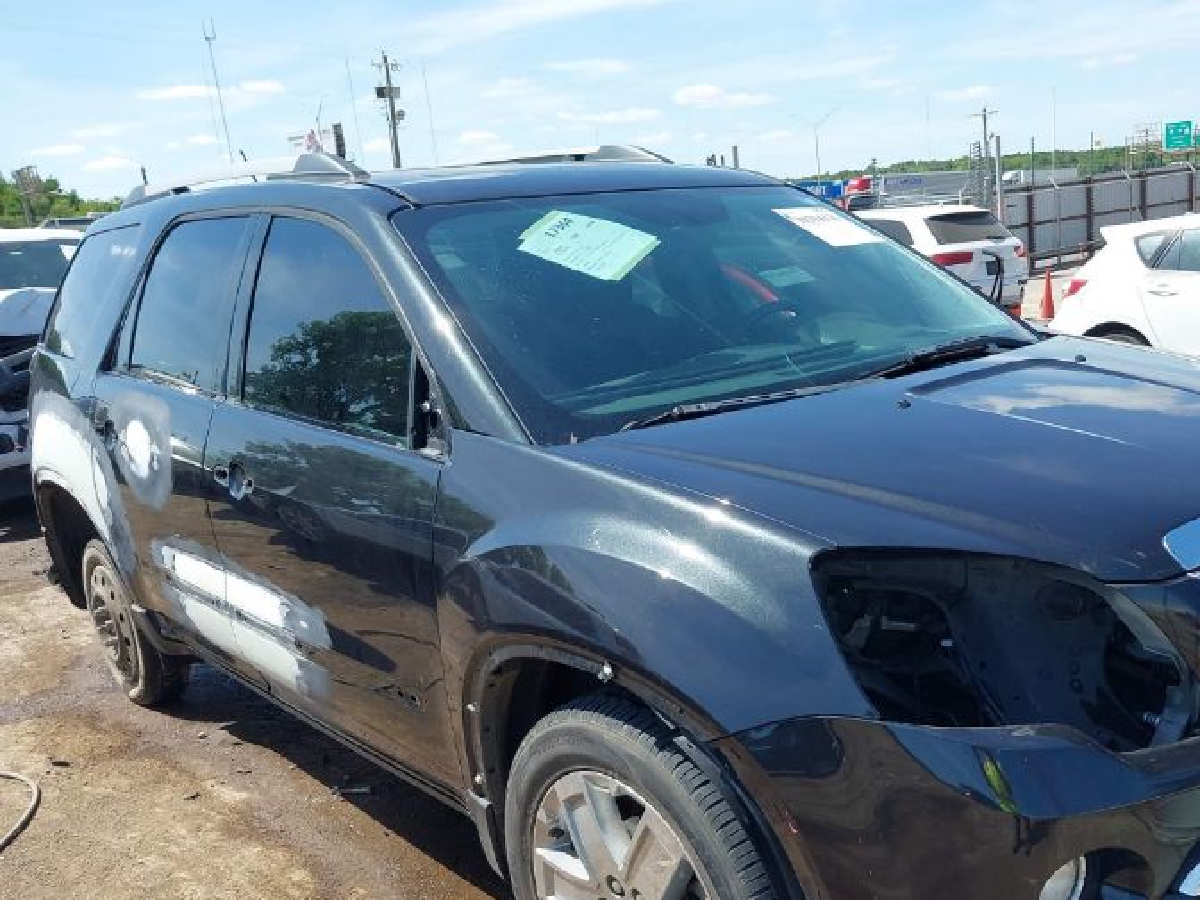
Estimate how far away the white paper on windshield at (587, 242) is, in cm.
322.1
